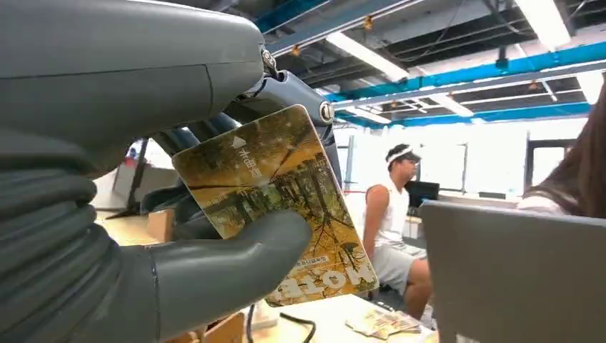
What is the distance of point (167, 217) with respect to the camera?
882 millimetres
